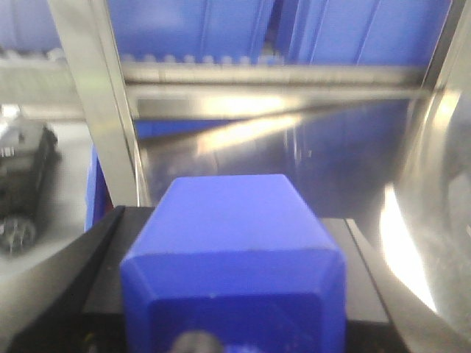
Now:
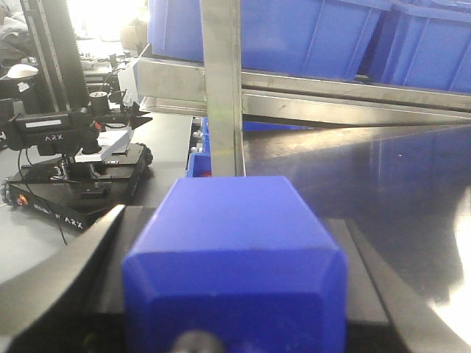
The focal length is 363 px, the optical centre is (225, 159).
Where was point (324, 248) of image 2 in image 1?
on the gripper
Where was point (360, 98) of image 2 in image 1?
[266, 82]
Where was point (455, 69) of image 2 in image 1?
[362, 40]
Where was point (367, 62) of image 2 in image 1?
[272, 36]
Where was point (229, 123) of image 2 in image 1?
[117, 129]
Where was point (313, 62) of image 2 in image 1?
[211, 41]
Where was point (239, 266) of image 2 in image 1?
moved
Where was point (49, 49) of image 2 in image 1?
out of view
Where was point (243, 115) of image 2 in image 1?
[134, 117]
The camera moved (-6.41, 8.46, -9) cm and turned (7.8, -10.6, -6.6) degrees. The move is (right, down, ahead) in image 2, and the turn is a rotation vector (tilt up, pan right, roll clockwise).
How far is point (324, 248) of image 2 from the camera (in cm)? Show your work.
In image 1: it moves with the camera, so can't triangulate
Estimated depth: about 6.9 cm
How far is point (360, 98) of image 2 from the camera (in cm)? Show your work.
In image 1: (266, 82)
Lens distortion: small
Without the rotation = (266, 82) rotated by (-7.8, 10.6, 6.6) degrees = (341, 140)
Shift in y = 140 - 98 = 42 px
Pixels from centre = 140 - 159 = -19 px
Depth = (focal length * move down - pixels from centre * move ahead) / shift = (363 * 8.46 - (-19) * (-9)) / 42 = (3070.98 - 171) / 42 = 2899.98 / 42 = 69.0 cm
